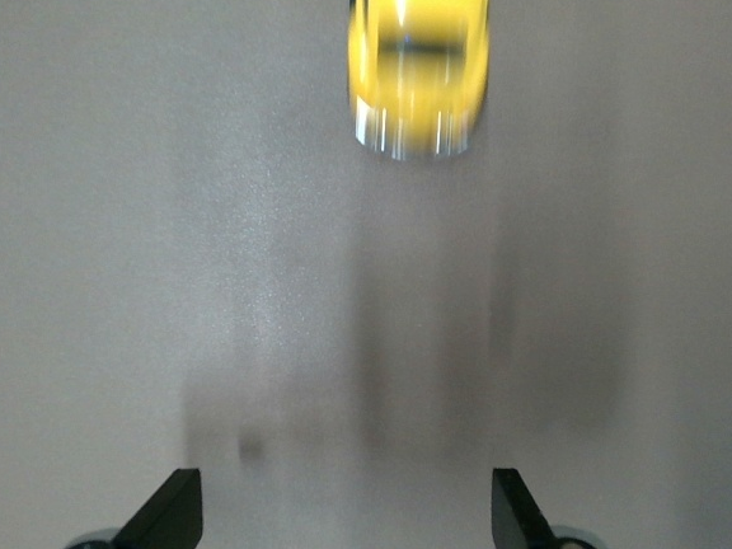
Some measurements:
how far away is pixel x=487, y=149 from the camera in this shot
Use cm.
17.4 cm
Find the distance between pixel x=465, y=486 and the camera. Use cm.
17.8 cm
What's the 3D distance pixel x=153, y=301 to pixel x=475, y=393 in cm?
12.0 cm
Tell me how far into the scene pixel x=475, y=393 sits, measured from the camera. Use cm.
17.6 cm
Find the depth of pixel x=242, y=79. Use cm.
17.4 cm
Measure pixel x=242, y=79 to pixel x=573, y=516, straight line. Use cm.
19.9 cm
